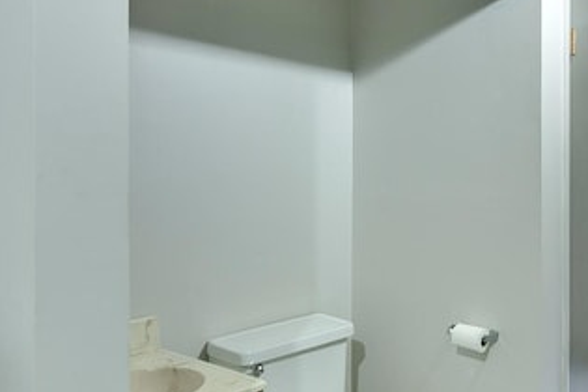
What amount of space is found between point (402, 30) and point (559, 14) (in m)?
0.59

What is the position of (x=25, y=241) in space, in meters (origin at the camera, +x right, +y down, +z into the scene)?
(-0.37, 0.07, 0.90)

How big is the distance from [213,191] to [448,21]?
3.46 feet

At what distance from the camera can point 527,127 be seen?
1972 mm

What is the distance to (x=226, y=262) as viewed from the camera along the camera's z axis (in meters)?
2.13

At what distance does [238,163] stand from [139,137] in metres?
0.37

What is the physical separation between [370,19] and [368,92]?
290mm

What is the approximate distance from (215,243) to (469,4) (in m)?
1.23

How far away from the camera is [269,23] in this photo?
2.29 m

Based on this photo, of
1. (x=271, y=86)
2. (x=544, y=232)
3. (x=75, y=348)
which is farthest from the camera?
(x=271, y=86)

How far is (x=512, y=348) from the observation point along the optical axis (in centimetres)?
199

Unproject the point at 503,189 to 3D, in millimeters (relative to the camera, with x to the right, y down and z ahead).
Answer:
(725, -24, 2037)

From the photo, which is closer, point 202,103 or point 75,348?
point 75,348

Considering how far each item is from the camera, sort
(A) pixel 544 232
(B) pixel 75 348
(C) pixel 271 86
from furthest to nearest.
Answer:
1. (C) pixel 271 86
2. (A) pixel 544 232
3. (B) pixel 75 348

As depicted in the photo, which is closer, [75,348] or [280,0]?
[75,348]

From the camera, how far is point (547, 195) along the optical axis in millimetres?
1953

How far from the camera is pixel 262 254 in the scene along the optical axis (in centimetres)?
223

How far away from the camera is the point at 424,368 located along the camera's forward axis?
7.43ft

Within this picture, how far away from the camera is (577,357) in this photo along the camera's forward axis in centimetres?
210

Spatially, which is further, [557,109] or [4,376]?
[557,109]

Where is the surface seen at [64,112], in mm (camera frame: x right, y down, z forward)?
(-314, -111, 924)

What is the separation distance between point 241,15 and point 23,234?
1482 millimetres

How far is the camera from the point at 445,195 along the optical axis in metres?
2.21
